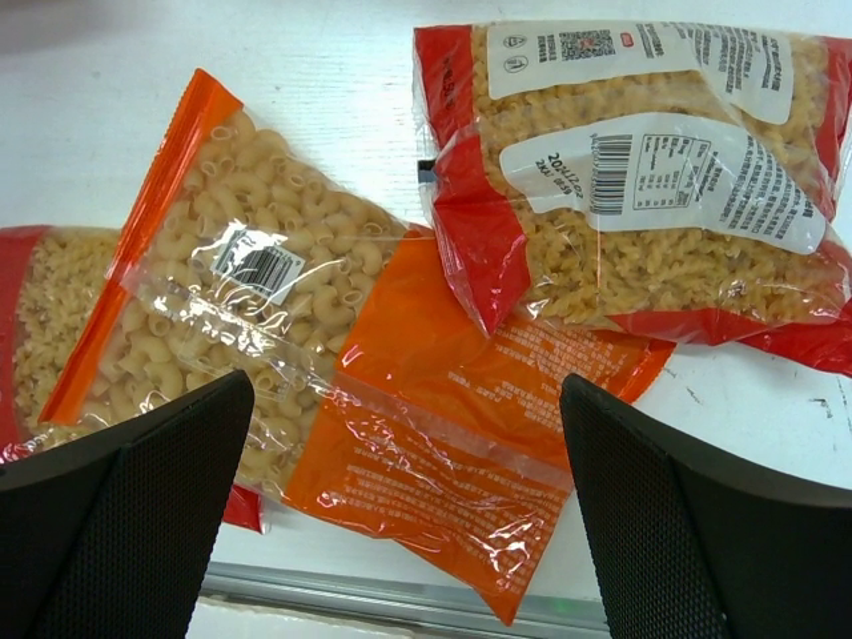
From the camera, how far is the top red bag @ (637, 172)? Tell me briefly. Roughly 20.9 cm.
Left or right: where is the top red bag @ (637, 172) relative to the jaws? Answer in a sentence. It's right for the top red bag @ (637, 172).
